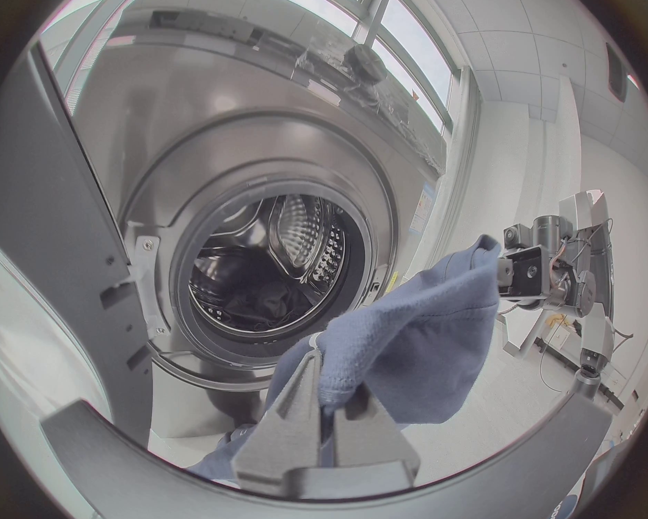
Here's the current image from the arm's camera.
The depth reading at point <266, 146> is 6.4 in.
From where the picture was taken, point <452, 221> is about 70.8 in away.
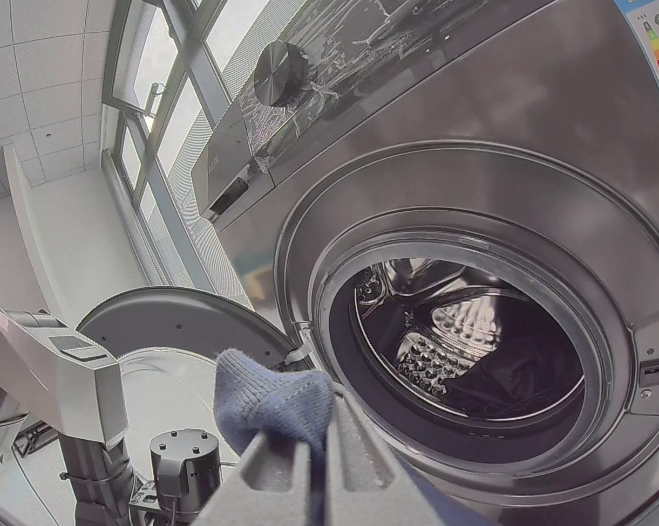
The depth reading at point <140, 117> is 92.6 in.
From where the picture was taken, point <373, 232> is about 9.8 in away.
